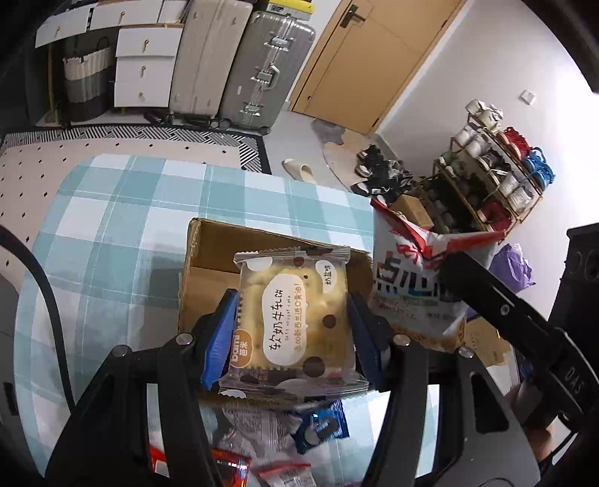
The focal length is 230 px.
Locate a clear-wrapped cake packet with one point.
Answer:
(294, 318)

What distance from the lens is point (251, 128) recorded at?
146.7cm

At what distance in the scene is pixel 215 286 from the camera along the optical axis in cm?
28.5

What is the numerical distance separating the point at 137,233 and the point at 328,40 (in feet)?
7.07

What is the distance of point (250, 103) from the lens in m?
1.28

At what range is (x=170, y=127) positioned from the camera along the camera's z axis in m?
1.25

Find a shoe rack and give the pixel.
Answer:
(498, 165)

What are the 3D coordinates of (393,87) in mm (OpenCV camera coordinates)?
(1081, -1625, 1968)

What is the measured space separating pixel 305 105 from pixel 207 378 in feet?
7.88

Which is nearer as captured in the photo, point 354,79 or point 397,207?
point 397,207

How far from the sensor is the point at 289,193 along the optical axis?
1.664 feet

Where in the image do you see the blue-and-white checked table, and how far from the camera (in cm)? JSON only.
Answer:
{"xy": [112, 225], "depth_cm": 28.7}

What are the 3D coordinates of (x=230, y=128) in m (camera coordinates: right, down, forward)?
(-0.440, -0.733, 1.411)

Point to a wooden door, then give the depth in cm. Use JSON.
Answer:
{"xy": [359, 60], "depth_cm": 168.0}

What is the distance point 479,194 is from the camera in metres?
1.23

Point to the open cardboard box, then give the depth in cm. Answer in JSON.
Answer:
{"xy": [210, 255], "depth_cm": 26.7}

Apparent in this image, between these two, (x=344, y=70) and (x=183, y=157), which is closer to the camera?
(x=183, y=157)

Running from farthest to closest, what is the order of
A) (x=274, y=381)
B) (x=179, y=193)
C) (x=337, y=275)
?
(x=179, y=193)
(x=337, y=275)
(x=274, y=381)

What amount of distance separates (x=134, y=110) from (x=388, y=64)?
2332 millimetres

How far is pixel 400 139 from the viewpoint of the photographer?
223.3 centimetres

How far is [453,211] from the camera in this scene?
144.4 centimetres

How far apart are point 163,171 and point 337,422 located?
52.1 centimetres
